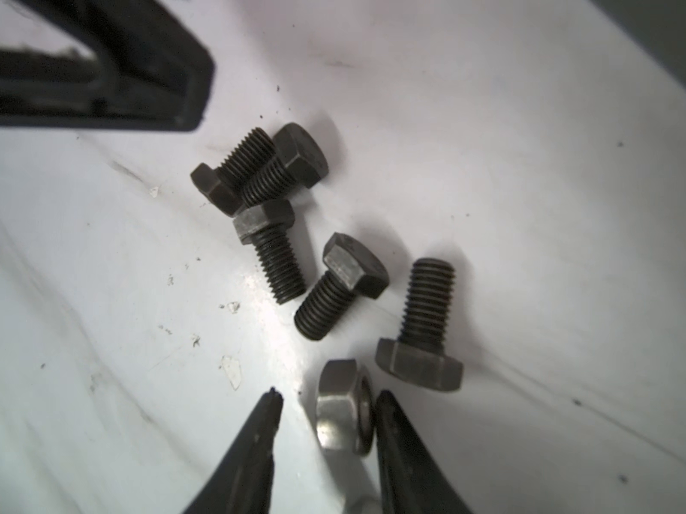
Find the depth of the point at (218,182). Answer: Roughly 105 millimeters
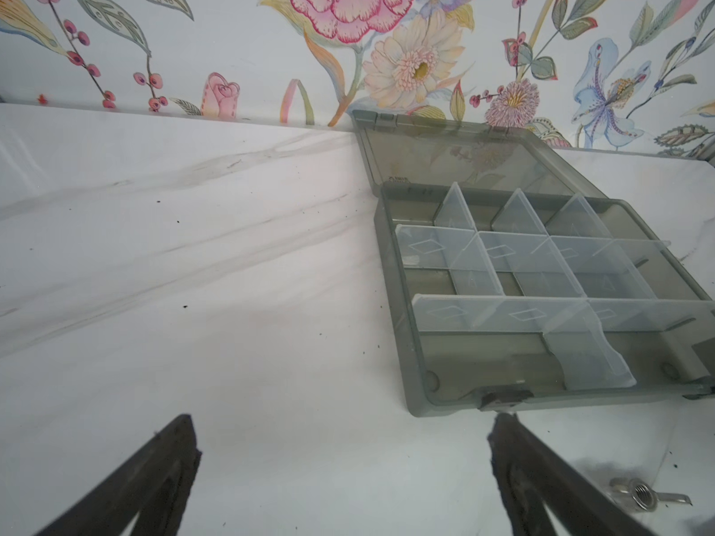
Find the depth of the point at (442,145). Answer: Roughly 448 millimeters
